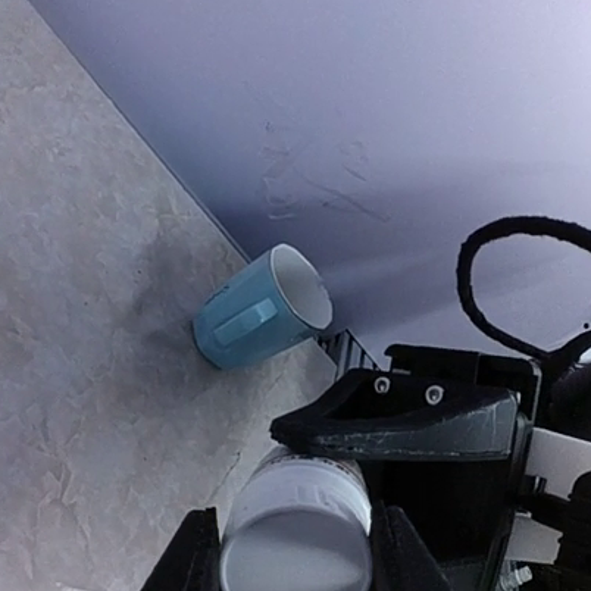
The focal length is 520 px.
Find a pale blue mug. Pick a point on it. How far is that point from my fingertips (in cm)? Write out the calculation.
Where the fingertips would meet: pixel (293, 530), depth ≈ 9.4 cm
Pale blue mug: pixel (274, 306), depth ≈ 41.2 cm
Ahead = object depth - fingertip depth = 41.2 - 9.4 = 31.8 cm
Right of the fingertips ≈ -1.1 cm
Down from the fingertips ≈ -2.5 cm
Total distance = √(ahead² + right² + down²) = √(31.8² + (-1.1)² + (-2.5)²) = 31.9 cm
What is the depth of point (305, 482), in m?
0.10
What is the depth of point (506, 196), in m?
0.61
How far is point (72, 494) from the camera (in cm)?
29.2
